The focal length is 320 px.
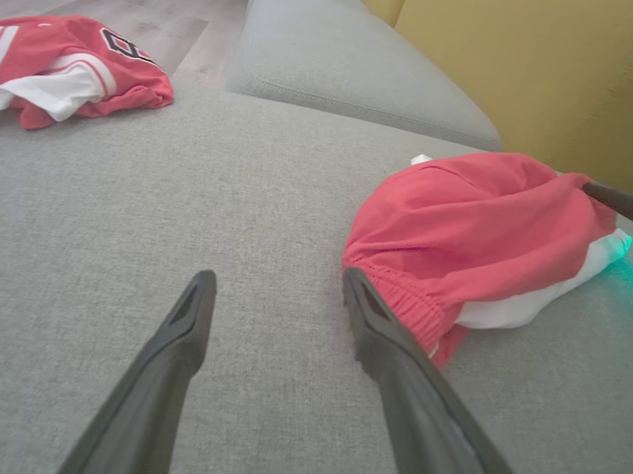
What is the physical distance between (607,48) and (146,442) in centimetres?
81.8

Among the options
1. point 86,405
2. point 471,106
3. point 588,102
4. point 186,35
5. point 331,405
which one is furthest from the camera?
point 186,35

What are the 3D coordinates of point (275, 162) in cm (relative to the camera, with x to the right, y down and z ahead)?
(-3.5, -6.3, 27.4)

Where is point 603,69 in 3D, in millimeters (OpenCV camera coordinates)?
(483, -283, 584)

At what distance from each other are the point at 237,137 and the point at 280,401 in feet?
0.74

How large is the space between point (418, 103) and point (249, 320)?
0.60 meters

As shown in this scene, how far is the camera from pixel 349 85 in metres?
0.60

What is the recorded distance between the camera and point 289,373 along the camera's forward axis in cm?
15.6

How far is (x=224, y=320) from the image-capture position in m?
0.16

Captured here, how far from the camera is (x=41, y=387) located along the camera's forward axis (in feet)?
0.39

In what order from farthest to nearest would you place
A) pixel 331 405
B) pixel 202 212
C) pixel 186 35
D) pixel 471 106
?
pixel 186 35
pixel 471 106
pixel 202 212
pixel 331 405

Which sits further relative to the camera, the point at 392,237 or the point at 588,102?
the point at 588,102

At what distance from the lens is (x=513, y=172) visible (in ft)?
0.88

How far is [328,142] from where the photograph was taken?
332 millimetres

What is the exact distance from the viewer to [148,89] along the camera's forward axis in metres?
0.28

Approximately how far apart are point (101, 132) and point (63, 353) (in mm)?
189

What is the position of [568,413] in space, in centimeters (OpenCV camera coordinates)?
(14.4, 10.2, 19.1)

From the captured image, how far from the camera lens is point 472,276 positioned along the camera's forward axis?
0.519 feet

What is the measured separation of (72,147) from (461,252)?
272 millimetres

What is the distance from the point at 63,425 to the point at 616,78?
0.82 m

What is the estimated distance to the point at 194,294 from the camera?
89mm

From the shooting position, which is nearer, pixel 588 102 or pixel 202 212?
pixel 202 212

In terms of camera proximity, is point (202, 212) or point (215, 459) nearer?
point (215, 459)
